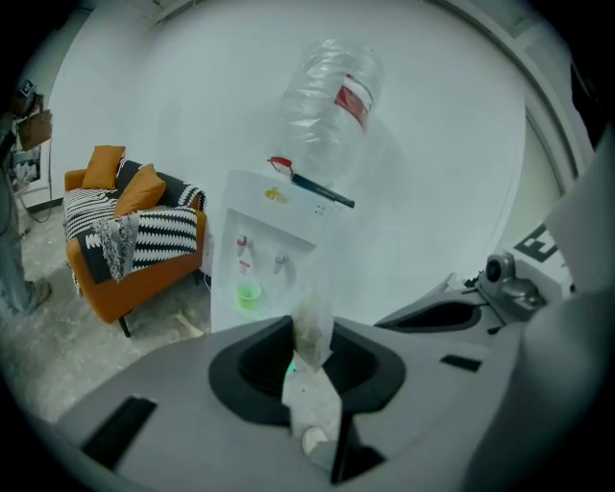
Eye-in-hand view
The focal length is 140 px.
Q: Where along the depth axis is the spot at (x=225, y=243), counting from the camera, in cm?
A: 38.3 centimetres
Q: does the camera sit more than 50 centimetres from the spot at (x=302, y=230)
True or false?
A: false
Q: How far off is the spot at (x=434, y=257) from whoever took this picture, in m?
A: 0.578 metres
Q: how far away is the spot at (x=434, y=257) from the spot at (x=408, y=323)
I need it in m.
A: 0.714 metres
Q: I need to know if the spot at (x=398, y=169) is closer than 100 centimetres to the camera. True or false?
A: true
